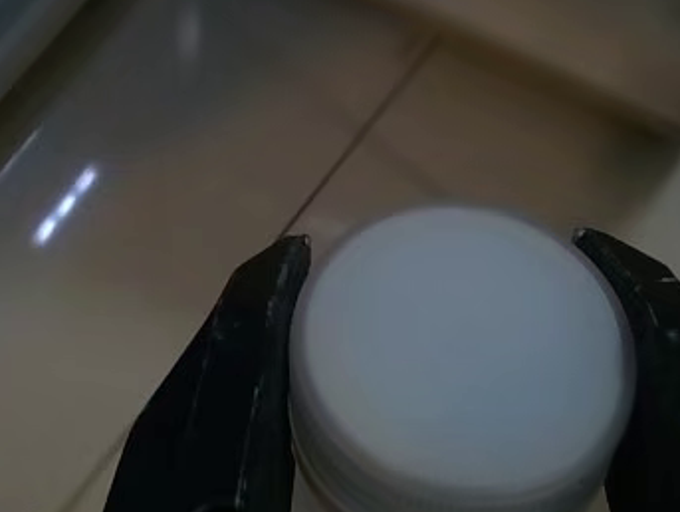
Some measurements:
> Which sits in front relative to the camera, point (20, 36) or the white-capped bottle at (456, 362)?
That would be the white-capped bottle at (456, 362).
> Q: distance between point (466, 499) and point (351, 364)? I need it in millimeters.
Around 16mm.
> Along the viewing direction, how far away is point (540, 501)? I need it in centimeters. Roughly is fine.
Its depth is about 7cm.
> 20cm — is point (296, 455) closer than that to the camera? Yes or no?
Yes.
